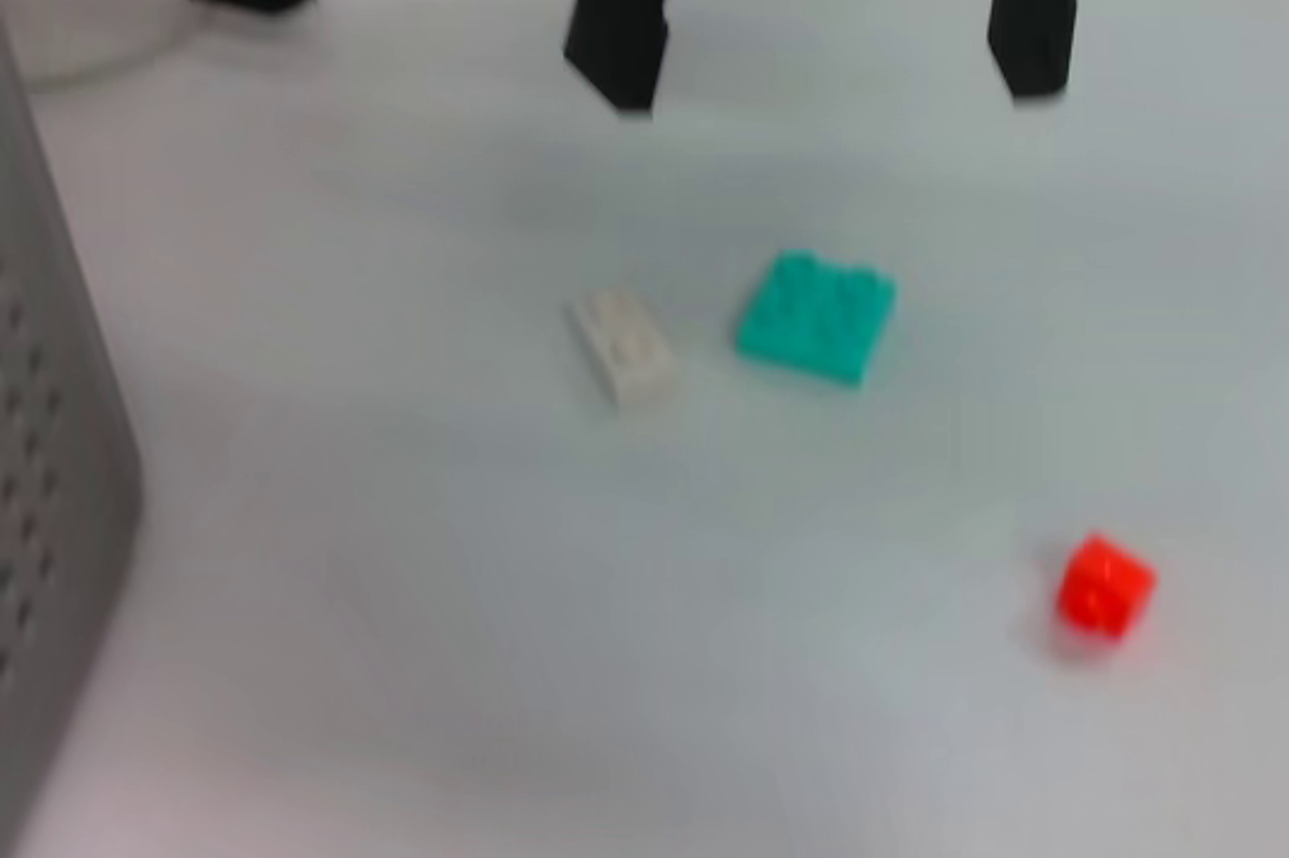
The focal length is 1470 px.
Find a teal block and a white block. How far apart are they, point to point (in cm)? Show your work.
Teal block: at (813, 317), depth ≈ 34.7 cm
White block: at (627, 346), depth ≈ 33.9 cm
Difference across the image ≈ 4.4 cm
Depth difference = 34.7 − 33.9 = 0.8 cm
Straight-line distance = √(difference across the image² + depth difference²) = √(4.4² + 0.8²) = 4.5 cm
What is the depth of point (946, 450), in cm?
33.0
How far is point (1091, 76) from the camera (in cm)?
43.6
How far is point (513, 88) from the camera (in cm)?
42.0
